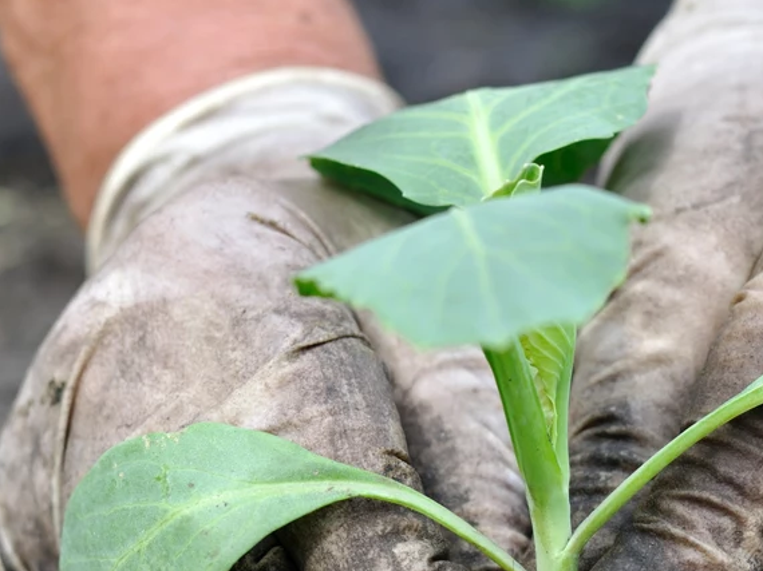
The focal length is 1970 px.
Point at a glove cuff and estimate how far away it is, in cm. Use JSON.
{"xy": [229, 142], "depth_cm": 59.5}
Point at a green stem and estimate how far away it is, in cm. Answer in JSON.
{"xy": [537, 484], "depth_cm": 44.6}
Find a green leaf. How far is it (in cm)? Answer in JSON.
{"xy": [197, 531], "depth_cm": 43.7}
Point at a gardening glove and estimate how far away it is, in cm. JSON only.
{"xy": [292, 381], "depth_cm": 46.8}
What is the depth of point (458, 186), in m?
0.478
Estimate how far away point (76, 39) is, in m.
0.658
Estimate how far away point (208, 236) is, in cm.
49.4
